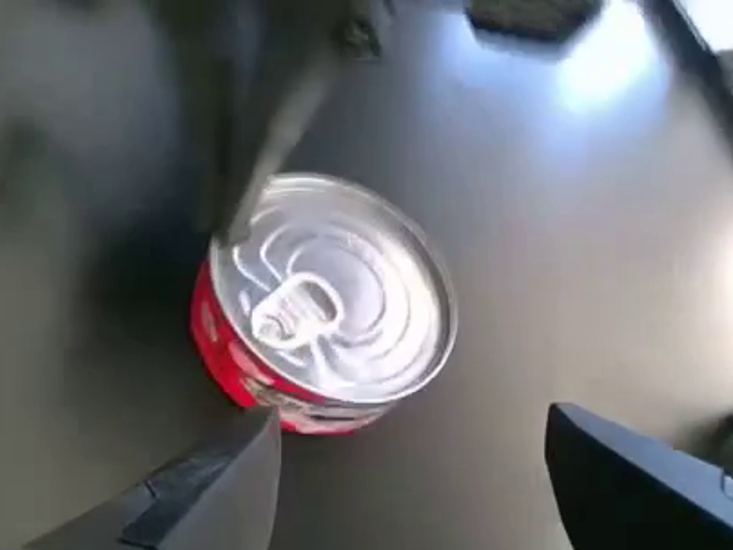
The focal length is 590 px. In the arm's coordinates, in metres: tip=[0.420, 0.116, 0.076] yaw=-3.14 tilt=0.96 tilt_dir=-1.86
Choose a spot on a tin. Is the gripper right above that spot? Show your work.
Tin: pixel (323, 298)
Going straight down, the gripper lands at: (289, 525)
Gap right in the image ≈ -0.002 m
Gap up in the image ≈ 0.062 m
Image right, in the arm's axes = (cos(yaw), sin(yaw)) = (cos(-3.14), sin(-3.14)) = (-1.000, -0.002)
Image up, in the arm's axes = (-sin(yaw), cos(yaw)) = (0.002, -1.000)
Move = gap right · image right + gap up · image up = -0.002 · (-1.000, -0.002) + 0.062 · (0.002, -1.000) = (0.002, -0.062) m
New position = tip + move = (0.420, 0.116) + (0.002, -0.062) = (0.422, 0.054) m
Length of the move = √(0.002² + (-0.062)²) = 0.062 m
Lined up (within 0.02 m)? 0.062 ≥ 0.02, so no
